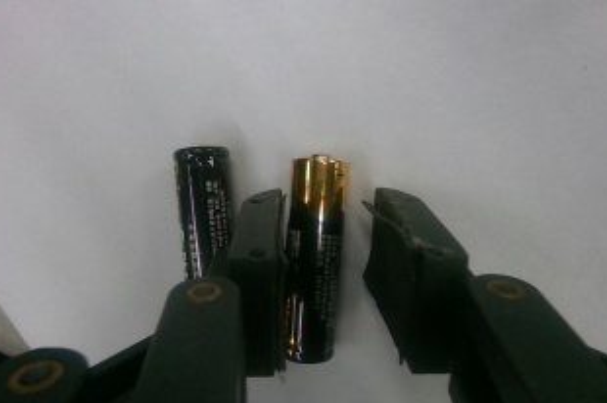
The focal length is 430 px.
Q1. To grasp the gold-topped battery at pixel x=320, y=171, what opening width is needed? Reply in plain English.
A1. Just about 0.012 meters.

